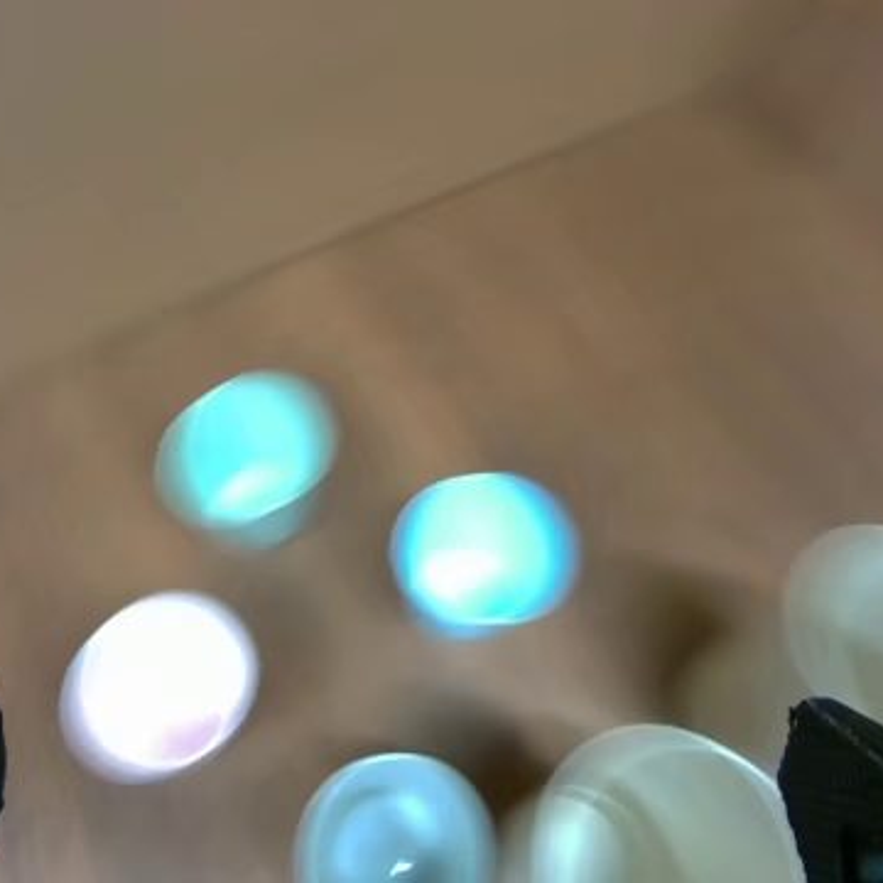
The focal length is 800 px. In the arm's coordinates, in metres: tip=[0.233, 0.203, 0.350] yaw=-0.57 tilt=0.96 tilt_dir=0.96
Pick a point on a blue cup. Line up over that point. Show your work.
Blue cup: pixel (393, 822)
Going straight down, the gripper lands at: (351, 836)
Offset right in the picture ≈ 0.020 m
Offset up in the picture ≈ 0.007 m
Picture right, in the arm's axes = (cos(yaw), sin(yaw)) = (cos(-0.57), sin(-0.57)) = (0.842, -0.540)
Picture up, in the arm's axes = (-sin(yaw), cos(yaw)) = (0.540, 0.842)
Move = offset right × picture right + offset up × picture up = 0.020 × (0.842, -0.540) + 0.007 × (0.540, 0.842) = (0.021, -0.005) m
New position = tip + move = (0.233, 0.203) + (0.021, -0.005) = (0.254, 0.198) m
Distance to move = √(0.021² + (-0.005)²) = 0.022 m
Lined up to begin with (within 0.02 m)? 0.022 ≥ 0.02, so no
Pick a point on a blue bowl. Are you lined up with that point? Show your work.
Blue bowl: pixel (481, 535)
Going straight down, the gripper lands at: (351, 836)
Offset right in the picture ≈ 0.062 m
Offset up in the picture ≈ 0.142 m
Picture right, in the arm's axes = (cos(yaw), sin(yaw)) = (cos(-0.57), sin(-0.57)) = (0.842, -0.540)
Picture up, in the arm's axes = (-sin(yaw), cos(yaw)) = (0.540, 0.842)
Move = offset right × picture right + offset up × picture up = 0.062 × (0.842, -0.540) + 0.142 × (0.540, 0.842) = (0.129, 0.086) m
New position = tip + move = (0.233, 0.203) + (0.129, 0.086) = (0.362, 0.289) m
Distance to move = √(0.129² + 0.086²) = 0.155 m
Lined up (within 0.02 m)? 0.155 ≥ 0.02, so no
